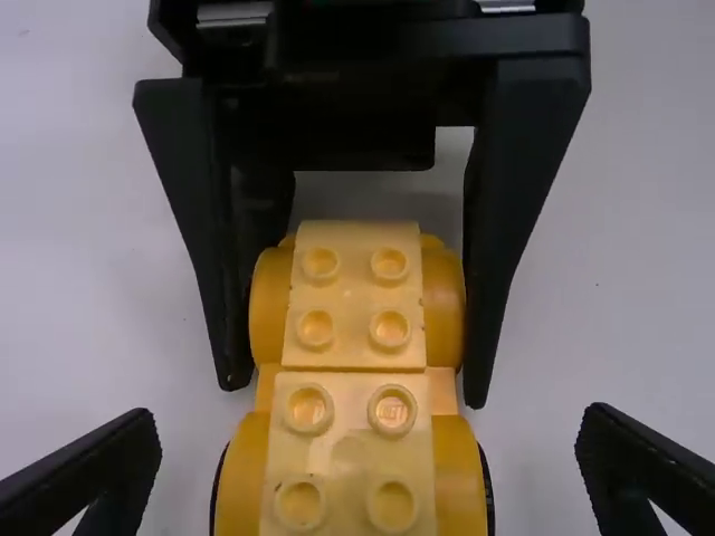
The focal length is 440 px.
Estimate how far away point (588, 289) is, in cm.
14.8
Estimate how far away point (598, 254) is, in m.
0.16
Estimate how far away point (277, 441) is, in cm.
8.8
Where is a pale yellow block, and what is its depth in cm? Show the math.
Pixel: (349, 469)
Endpoints: (268, 453), (432, 453)
Size in the image = 432 - 268 = 164 px
Actual size: about 3.3 cm
Depth = focal length * actual size / size in the image = 440 * 3.3 / 164 = 8.9 cm
